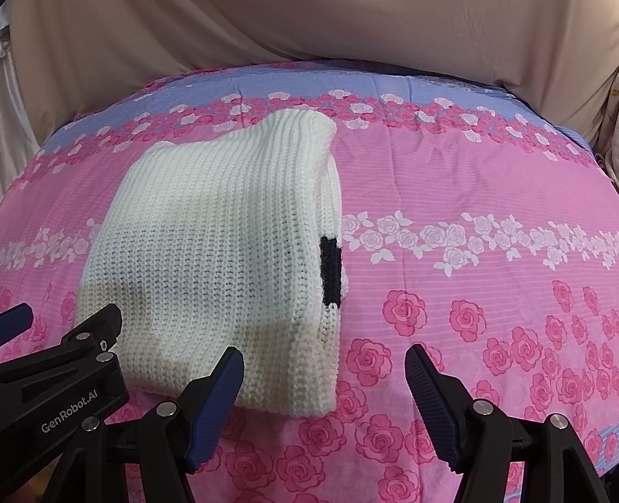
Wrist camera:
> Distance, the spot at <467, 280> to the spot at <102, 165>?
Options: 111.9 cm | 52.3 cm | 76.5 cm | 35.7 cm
52.3 cm
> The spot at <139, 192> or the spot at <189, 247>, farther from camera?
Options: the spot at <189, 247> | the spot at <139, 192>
the spot at <139, 192>
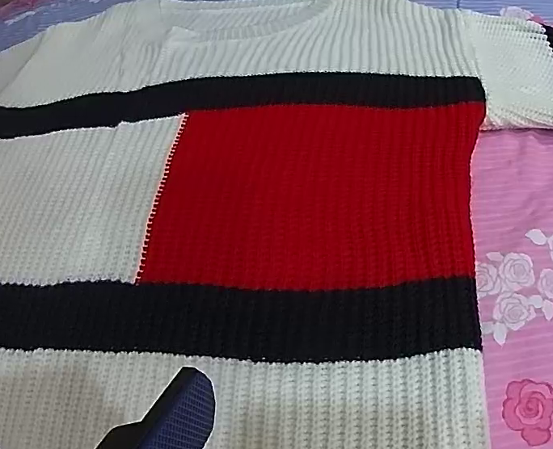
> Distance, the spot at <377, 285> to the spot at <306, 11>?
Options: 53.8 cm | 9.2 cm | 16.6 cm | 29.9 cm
29.9 cm
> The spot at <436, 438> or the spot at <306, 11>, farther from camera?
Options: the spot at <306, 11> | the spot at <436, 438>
the spot at <306, 11>
